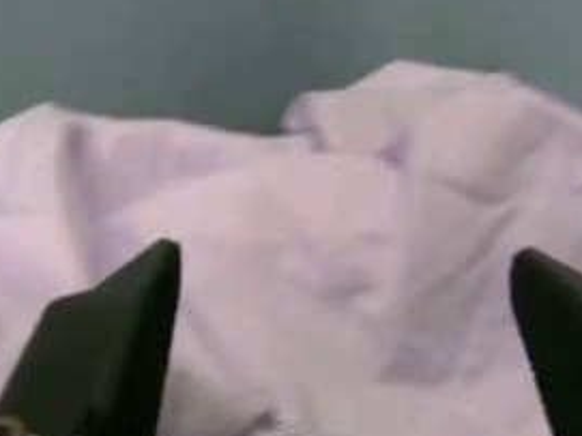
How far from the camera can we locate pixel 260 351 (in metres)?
0.332

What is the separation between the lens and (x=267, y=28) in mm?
756

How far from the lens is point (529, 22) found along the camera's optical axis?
2.227 ft

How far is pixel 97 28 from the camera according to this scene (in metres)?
0.648

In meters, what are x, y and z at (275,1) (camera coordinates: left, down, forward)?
(0.016, -0.169, 0.753)

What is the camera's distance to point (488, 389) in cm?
35.2

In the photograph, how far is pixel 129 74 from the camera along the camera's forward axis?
0.676 meters

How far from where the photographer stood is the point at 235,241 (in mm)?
363

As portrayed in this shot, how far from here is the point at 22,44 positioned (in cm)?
61.3

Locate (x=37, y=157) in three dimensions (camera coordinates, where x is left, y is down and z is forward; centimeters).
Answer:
(14.2, -2.5, 39.4)

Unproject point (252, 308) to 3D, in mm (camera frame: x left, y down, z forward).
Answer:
(19, 34, 343)

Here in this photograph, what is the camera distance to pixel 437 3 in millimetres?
767
